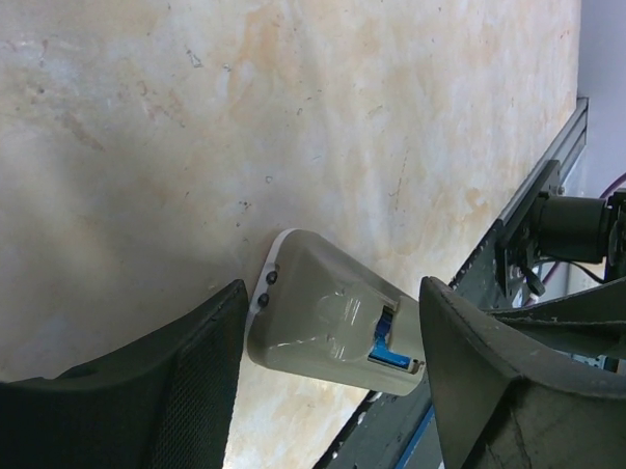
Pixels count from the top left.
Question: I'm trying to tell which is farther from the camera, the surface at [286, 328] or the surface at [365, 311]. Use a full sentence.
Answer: Checking the surface at [286, 328] against the surface at [365, 311], the farther from the camera turns out to be the surface at [365, 311].

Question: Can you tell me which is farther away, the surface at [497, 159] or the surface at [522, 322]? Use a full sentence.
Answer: Given the surface at [497, 159] and the surface at [522, 322], the farther one from the lens is the surface at [497, 159].

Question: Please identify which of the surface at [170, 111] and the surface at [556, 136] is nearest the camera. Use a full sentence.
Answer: Depth-wise, of the surface at [170, 111] and the surface at [556, 136], the nearer is the surface at [170, 111].

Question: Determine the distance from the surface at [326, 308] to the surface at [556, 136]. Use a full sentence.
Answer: The direct distance between the surface at [326, 308] and the surface at [556, 136] works out to 48.1 centimeters.

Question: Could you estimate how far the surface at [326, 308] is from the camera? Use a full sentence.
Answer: The surface at [326, 308] is at a depth of 16.0 centimeters.

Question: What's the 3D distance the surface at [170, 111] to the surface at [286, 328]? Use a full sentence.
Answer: The 3D distance between the surface at [170, 111] and the surface at [286, 328] comes to 7.7 centimeters.

